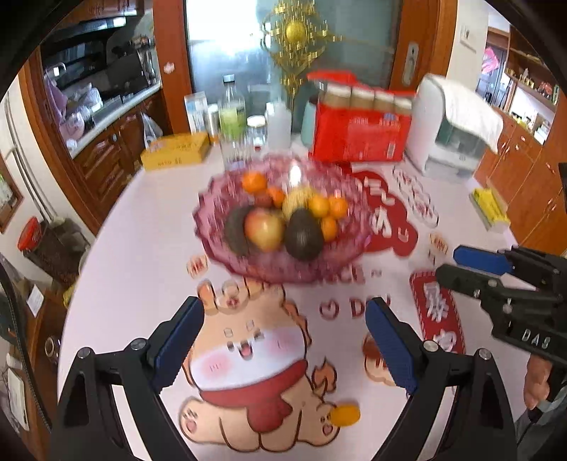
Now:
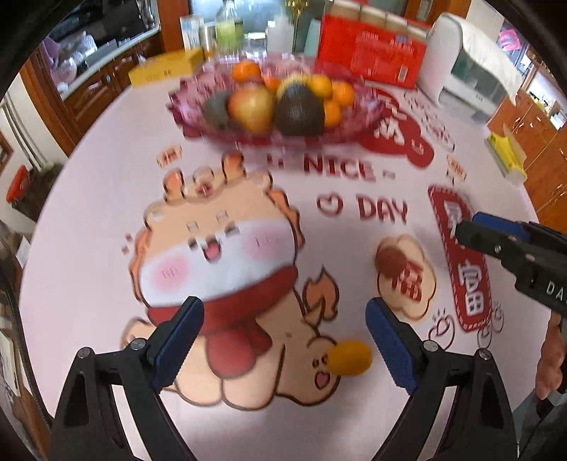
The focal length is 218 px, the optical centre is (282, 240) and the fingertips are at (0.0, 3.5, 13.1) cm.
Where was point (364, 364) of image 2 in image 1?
[355, 418]
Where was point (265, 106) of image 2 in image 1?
[275, 231]
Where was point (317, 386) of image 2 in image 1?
[324, 433]
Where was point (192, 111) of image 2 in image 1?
[214, 231]
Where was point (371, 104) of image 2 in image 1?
[363, 215]
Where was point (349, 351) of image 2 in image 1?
[345, 411]
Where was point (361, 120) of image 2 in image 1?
[354, 235]
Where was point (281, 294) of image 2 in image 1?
[297, 378]
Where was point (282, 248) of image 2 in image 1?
[296, 347]
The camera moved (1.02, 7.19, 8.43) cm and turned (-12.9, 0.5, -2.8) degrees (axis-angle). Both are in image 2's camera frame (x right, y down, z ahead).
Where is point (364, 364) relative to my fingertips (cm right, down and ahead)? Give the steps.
Match in image 1: (355, 418)
Lens distortion: too large to triangulate
Estimated depth ≈ 14.0 cm
Right of the camera ≈ 6.3 cm
Down from the camera ≈ 9.6 cm
From the fingertips = (right, down, depth) - fingertips = (6.3, 9.6, 14.0) - (0.0, 3.5, 13.1) = (6.3, 6.1, 0.9) cm
Between the fingers? no
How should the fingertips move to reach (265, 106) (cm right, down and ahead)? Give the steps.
Match in image 1: (275, 231)
Lens distortion: too large to triangulate
Estimated depth ≈ 20.9 cm
Right of the camera ≈ -1.9 cm
Down from the camera ≈ -14.9 cm
From the fingertips = (right, down, depth) - fingertips = (-1.9, -14.9, 20.9) - (0.0, 3.5, 13.1) = (-1.9, -18.4, 7.8) cm
Between the fingers? no
